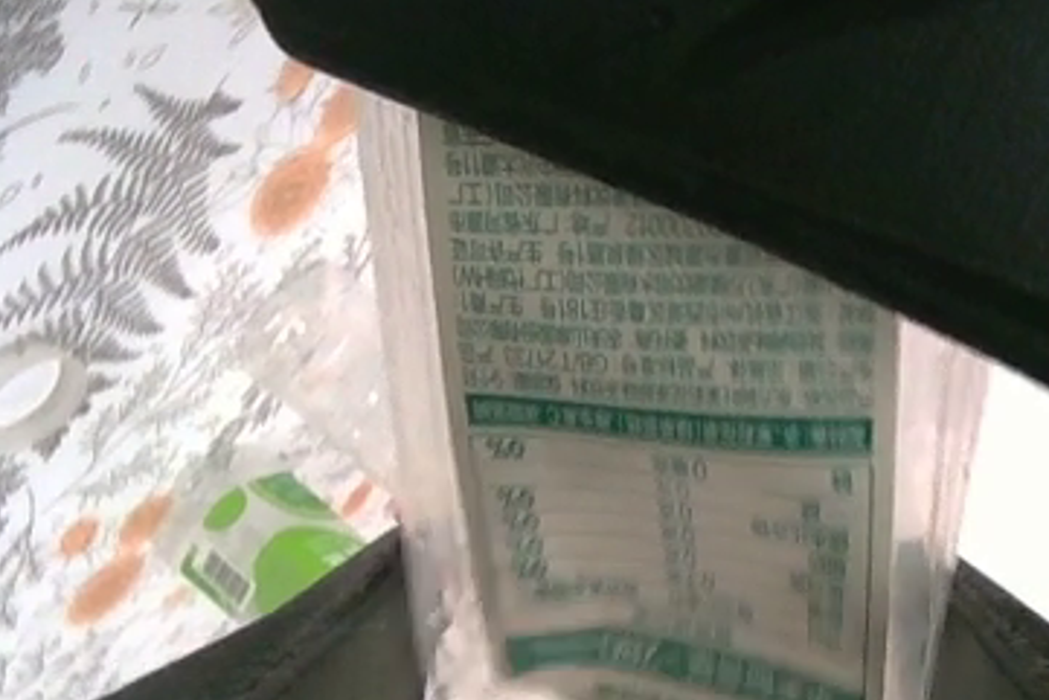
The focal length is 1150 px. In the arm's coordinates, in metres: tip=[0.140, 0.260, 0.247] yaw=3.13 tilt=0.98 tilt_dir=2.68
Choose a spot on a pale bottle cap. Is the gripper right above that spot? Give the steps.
Pale bottle cap: at (18, 390)
Going straight down, the gripper lands: left of the picture
Offset right in the picture ≈ -0.055 m, after correcting for the viewing angle (in raw pixels, the point is right of the landing spot)
Offset up in the picture ≈ -0.227 m
Picture right, in the arm's axes = (cos(yaw), sin(yaw)) = (cos(3.13), sin(3.13)) = (-1.000, 0.012)
Picture up, in the arm's axes = (-sin(yaw), cos(yaw)) = (-0.012, -1.000)
Move = offset right × picture right + offset up × picture up = -0.055 × (-1.000, 0.012) + (-0.227) × (-0.012, -1.000) = (0.058, 0.226) m
Target = tip + move = (0.140, 0.260) + (0.058, 0.226) = (0.198, 0.486) m
Length of the move = √(0.058² + 0.226²) = 0.233 m
Lined up (within 0.02 m)? 0.233 ≥ 0.02, so no
